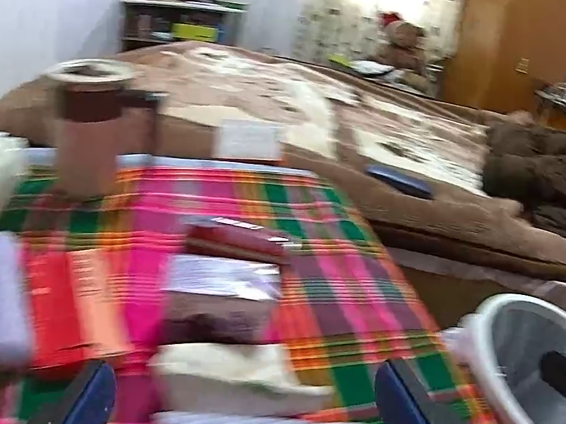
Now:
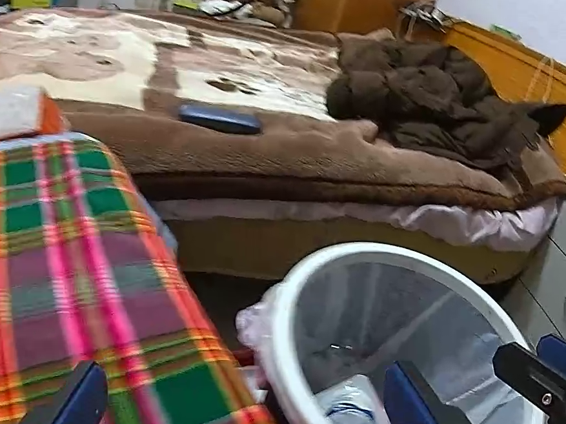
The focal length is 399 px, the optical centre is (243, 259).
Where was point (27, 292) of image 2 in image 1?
[307, 283]
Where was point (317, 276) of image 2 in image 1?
[498, 313]
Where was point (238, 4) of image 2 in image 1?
[389, 68]
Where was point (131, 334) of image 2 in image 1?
[398, 325]
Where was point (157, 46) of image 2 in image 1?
[328, 101]
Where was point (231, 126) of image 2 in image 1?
[409, 188]
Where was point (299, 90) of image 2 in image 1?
[454, 163]
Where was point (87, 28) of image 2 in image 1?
[260, 71]
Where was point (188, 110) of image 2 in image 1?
[373, 168]
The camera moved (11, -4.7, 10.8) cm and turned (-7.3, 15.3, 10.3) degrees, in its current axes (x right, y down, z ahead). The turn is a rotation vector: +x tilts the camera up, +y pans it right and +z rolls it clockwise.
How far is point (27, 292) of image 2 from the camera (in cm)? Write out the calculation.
In image 1: (307, 283)
Lens distortion: too large to triangulate
Estimated depth ≈ 23.9 cm
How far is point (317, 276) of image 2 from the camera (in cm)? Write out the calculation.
In image 1: (498, 313)
Lens distortion: too large to triangulate
Estimated depth ≈ 32.6 cm
